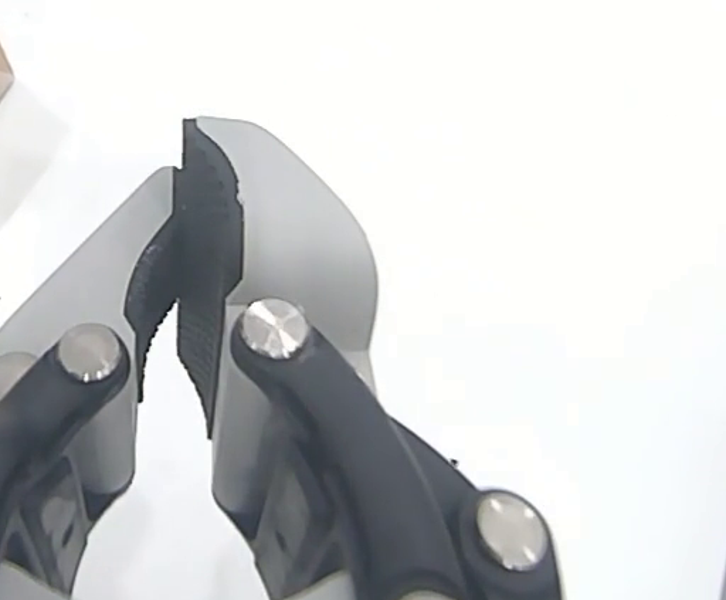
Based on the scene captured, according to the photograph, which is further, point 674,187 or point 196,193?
point 674,187

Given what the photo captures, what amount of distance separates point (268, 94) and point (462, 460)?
17.6cm

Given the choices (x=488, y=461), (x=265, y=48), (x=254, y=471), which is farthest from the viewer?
(x=265, y=48)

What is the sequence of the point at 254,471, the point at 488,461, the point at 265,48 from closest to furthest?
the point at 254,471, the point at 488,461, the point at 265,48

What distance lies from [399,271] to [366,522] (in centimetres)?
22.8

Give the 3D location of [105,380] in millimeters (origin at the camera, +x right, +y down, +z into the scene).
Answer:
(-31, 10, 80)

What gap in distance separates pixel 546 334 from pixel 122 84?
0.713 ft

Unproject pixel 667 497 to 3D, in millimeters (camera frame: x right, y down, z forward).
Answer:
(107, 70, 289)

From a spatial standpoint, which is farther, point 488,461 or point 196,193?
point 488,461

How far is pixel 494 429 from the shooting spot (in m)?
0.285

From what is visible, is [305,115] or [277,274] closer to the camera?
[277,274]

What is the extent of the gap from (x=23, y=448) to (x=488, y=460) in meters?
0.228

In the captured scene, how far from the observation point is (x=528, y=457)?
0.931 ft

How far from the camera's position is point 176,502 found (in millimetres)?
255

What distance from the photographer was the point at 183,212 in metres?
0.111

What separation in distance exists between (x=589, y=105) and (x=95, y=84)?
0.775 ft

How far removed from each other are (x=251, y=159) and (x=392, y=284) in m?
0.190

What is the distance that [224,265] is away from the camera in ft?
0.347

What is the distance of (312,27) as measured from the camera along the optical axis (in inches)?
13.02

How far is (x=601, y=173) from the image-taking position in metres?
0.329

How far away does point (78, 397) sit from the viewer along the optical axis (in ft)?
0.254

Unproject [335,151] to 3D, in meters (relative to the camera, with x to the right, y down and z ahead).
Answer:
(-0.014, -0.066, 0.311)

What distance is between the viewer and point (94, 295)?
0.093 meters
